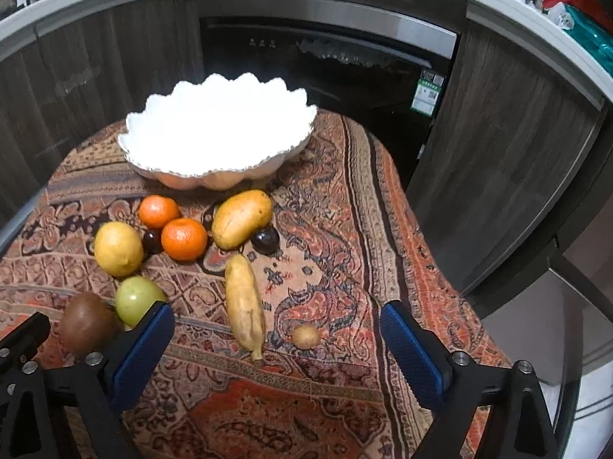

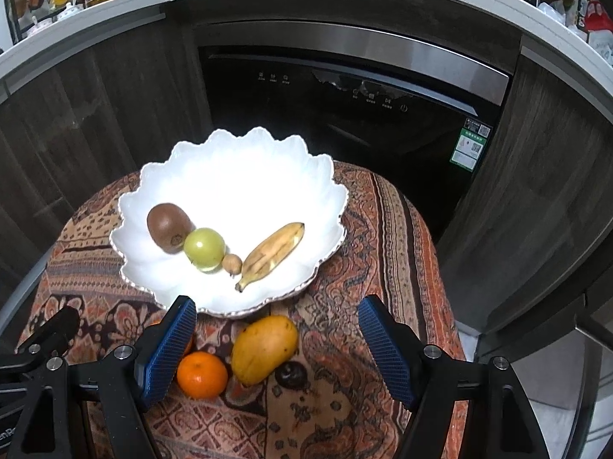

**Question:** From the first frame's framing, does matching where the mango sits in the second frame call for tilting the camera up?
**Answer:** yes

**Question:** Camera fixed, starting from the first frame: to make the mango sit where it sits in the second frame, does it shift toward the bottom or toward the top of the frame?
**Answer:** toward the bottom

